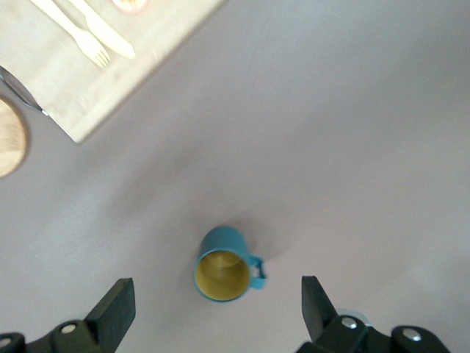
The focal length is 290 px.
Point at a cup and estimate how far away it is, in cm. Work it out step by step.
Position in the image: (224, 273)
Opposite edges: (211, 231), (239, 297)
Apparent span = √((239 - 211)² + (297 - 231)²) = 72 px
Actual span ≈ 10.9 cm
Distance from the camera = focal length × actual span / apparent span = 290 × 10.9 / 72 = 43.9 cm
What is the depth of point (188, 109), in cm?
44.0
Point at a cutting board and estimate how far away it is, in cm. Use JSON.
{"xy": [78, 93], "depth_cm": 41.8}
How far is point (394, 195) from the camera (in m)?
0.465
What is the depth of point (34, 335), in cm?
49.9
